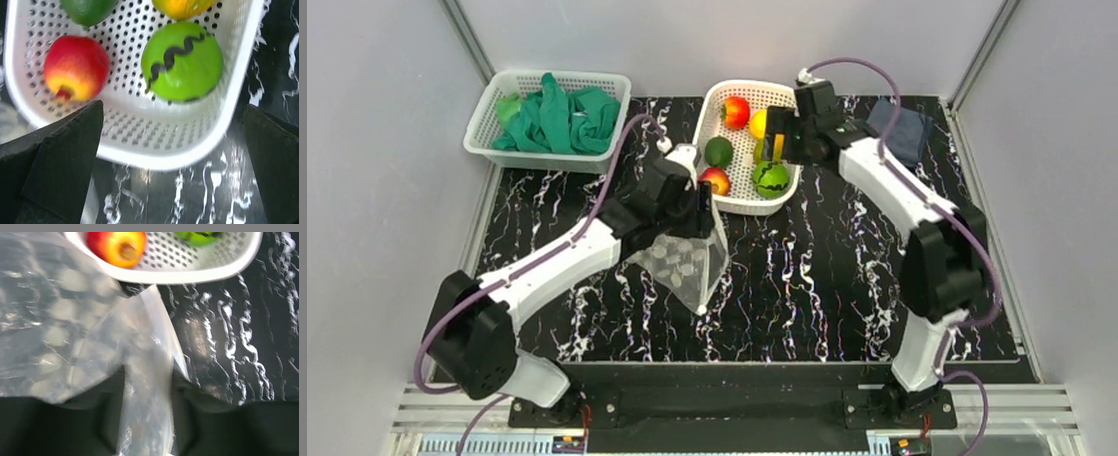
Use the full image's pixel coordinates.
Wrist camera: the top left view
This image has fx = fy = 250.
[request] Can I get the width of the red-and-yellow apple at (x=75, y=67)? (Unit: cm) No need to be exact.
[reply] 7
[request] For the fake food at (x=182, y=60), is its width over 3 cm? Write 1 for yes and 0 for no.
[reply] 1
[request] How far away from the viewer does the fake food at (x=182, y=60) sit? (Unit: cm) No need to be exact.
[reply] 22
